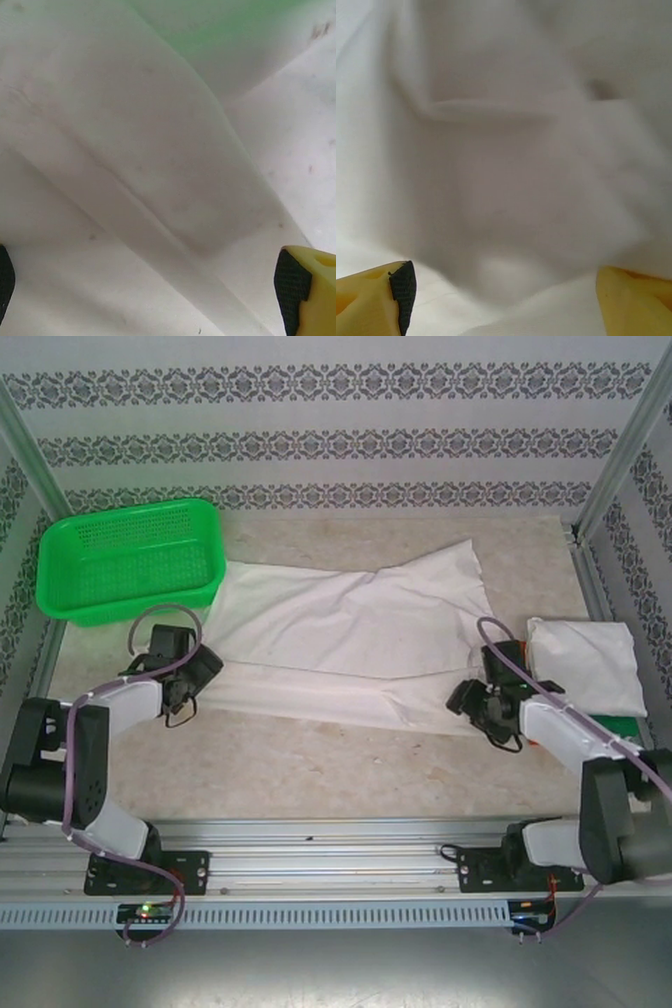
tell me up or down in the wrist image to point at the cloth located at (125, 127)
up

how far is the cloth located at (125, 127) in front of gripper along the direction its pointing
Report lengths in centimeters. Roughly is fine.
3

